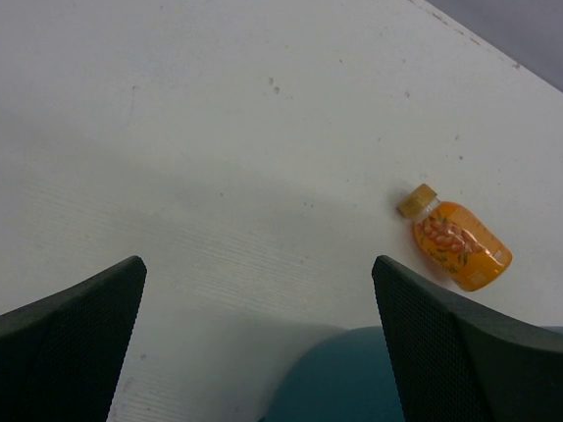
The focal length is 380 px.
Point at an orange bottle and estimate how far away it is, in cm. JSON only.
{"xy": [450, 235], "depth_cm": 38.7}
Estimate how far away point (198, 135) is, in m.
0.359
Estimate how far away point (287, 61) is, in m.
0.414
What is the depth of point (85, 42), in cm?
33.4
